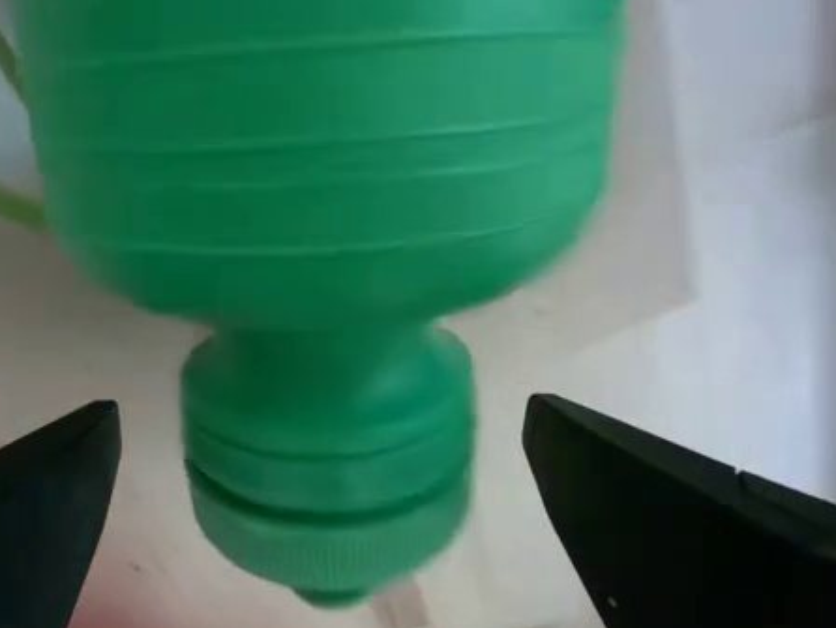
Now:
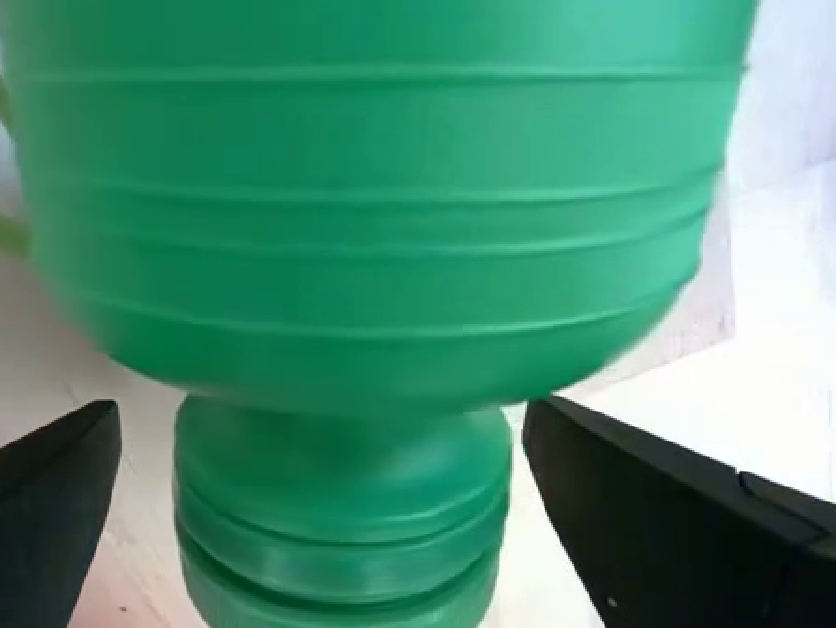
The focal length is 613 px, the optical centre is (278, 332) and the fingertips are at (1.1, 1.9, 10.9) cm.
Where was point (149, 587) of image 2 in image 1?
[159, 547]
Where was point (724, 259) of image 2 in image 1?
[682, 229]
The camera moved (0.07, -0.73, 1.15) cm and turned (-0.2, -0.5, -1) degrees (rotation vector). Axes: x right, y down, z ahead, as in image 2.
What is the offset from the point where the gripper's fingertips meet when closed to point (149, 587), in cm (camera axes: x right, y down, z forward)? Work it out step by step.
Same point in image 1: (159, 547)
Lens distortion: small
Without the rotation = (159, 547) rotated by (0.2, 0.5, 1) degrees = (161, 542)
Shift in y = 542 − 587 = -45 px
Pixels from centre = 542 − 332 = 210 px
Depth = (focal length × move down − pixels from centre × move ahead) ÷ shift = (613 × (-0.73) − 210 × 1.15) ÷ (-45) = (-447.49 − 241.5) ÷ (-45) = -688.99 ÷ (-45) = 15.3 cm
Right of the camera = (x − centre x) × depth ÷ focal length = (149 − 278) × 15.3 ÷ 613 = -3.2 cm
Down from the camera = (y − centre y) × depth ÷ focal length = (587 − 332) × 15.3 ÷ 613 = 6.4 cm
Offset = (right, down, depth) − fingertips = (-3.2, 6.4, 15.3) − (1.1, 1.9, 10.9) = (-4.3, 4.5, 4.4) cm
If I closed now, would that point be between the fingertips? no
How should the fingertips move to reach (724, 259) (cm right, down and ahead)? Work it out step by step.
Same point in image 1: (682, 229)
Lens distortion: small
Without the rotation = (682, 229) rotated by (0.2, 0.5, 1) degrees = (692, 233)
Shift in x = 692 − 724 = -32 px
Pixels from centre = 692 − 278 = 414 px
Depth = (focal length × move right − pixels from centre × move ahead) ÷ shift = (613 × 0.07 − 414 × 1.15) ÷ (-32) = (42.91 − 476.1) ÷ (-32) = -433.19 ÷ (-32) = 13.5 cm
Right of the camera ≈ 10.0 cm
Down from the camera ≈ -1.6 cm
Offset = (right, down, depth) − fingertips = (10.0, -1.6, 13.5) − (1.1, 1.9, 10.9) = (8.9, -3.5, 2.6) cm
If I closed now, would that point be between the fingertips? no
